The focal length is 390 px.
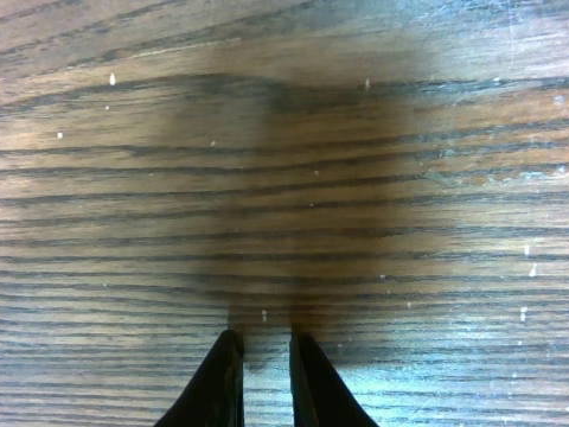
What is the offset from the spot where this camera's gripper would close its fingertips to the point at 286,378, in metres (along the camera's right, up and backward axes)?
(0.002, -0.009, -0.006)

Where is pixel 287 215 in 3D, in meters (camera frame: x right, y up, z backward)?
(0.001, 0.000, -0.088)

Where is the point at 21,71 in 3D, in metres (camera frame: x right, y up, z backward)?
(-0.060, 0.033, -0.086)

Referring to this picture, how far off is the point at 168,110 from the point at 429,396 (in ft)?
0.305

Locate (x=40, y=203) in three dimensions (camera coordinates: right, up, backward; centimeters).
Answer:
(-6.2, 0.3, -9.6)

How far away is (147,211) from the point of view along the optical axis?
92 mm

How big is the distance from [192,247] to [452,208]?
0.196 feet

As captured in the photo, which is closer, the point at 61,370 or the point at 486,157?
the point at 486,157

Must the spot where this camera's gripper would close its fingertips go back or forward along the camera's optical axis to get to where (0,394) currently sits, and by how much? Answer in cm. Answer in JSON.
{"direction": "forward", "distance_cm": 2.2}

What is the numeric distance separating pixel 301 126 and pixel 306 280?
36 mm

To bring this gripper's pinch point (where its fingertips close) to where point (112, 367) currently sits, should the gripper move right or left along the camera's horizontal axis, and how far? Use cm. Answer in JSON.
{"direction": "left", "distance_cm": 4.7}

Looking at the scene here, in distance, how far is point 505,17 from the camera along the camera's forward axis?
0.233 ft

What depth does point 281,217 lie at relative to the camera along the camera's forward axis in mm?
88

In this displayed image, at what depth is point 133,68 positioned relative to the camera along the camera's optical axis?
0.083 metres

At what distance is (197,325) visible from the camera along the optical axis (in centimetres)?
9.9

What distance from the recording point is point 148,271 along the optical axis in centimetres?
9.7

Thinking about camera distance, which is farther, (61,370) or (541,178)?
(61,370)

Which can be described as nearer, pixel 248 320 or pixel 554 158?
pixel 554 158

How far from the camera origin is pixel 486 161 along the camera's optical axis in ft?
0.258

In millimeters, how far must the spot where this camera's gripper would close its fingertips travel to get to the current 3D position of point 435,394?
41

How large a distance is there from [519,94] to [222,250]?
7.1 cm

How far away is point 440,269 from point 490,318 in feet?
0.055

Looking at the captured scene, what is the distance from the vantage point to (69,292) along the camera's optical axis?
102 millimetres

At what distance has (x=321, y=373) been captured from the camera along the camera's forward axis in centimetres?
7.2

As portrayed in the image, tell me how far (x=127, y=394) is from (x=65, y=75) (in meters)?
0.087
